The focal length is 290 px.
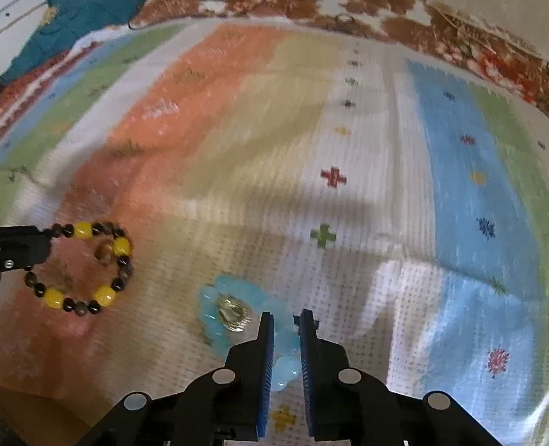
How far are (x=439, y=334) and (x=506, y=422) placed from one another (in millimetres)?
93

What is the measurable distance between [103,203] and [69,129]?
154 mm

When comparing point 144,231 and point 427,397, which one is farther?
point 144,231

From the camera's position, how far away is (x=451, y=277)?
163 mm

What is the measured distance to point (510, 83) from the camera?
1.289 feet

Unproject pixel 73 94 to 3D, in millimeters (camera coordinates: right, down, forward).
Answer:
(-299, -199, 320)

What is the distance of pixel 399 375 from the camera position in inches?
5.31

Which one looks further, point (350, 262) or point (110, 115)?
point (110, 115)

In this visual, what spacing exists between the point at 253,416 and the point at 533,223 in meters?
0.31

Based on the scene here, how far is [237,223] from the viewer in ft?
0.63

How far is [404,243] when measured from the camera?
18.1cm

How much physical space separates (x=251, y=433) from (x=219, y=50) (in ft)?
1.40

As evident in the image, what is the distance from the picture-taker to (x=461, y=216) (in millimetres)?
200

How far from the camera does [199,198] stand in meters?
0.20

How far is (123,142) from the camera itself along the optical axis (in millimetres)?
247

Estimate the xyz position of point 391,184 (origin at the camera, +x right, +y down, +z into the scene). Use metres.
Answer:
(0.092, -0.032, 0.213)

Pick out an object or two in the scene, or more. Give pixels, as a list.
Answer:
- gold ring [233,313]
- brown box [26,420]
- light blue bracelet [211,299]

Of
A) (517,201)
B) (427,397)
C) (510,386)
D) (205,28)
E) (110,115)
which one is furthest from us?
(205,28)
